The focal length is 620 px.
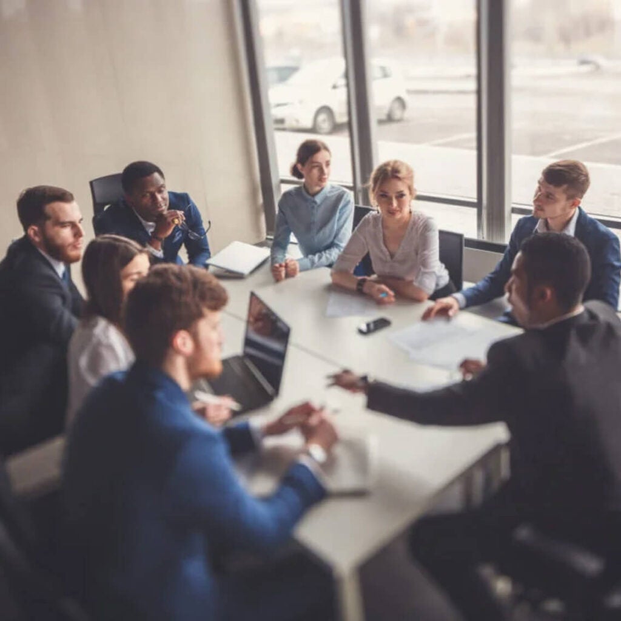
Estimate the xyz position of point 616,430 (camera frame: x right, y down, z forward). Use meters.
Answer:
(0.73, 0.29, 1.47)

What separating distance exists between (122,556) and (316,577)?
411 mm

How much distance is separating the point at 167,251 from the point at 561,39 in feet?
8.55

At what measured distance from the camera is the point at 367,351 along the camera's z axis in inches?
85.1

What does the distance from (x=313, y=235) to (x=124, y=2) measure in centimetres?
252

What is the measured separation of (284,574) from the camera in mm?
1327

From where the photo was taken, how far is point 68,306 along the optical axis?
2.47 m

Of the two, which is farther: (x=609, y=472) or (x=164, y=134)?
(x=164, y=134)

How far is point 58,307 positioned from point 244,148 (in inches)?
136

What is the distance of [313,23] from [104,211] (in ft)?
7.98

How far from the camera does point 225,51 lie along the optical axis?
16.9 ft

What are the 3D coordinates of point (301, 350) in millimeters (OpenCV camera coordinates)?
(-31, 142, 2203)

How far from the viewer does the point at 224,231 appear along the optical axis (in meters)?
5.52

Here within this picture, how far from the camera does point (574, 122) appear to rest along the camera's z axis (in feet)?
12.6

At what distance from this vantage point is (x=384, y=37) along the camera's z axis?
4.38 meters

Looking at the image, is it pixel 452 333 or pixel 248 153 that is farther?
pixel 248 153

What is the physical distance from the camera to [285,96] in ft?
17.4

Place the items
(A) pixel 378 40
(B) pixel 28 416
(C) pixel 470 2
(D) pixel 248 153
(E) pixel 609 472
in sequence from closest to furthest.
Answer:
(E) pixel 609 472 → (B) pixel 28 416 → (C) pixel 470 2 → (A) pixel 378 40 → (D) pixel 248 153

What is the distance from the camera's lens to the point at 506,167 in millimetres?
3943

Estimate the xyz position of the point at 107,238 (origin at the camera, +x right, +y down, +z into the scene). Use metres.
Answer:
(-0.67, -0.24, 2.03)

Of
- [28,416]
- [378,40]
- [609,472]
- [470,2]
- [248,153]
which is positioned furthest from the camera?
[248,153]

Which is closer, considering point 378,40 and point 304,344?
point 304,344

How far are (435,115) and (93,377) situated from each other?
3449 millimetres
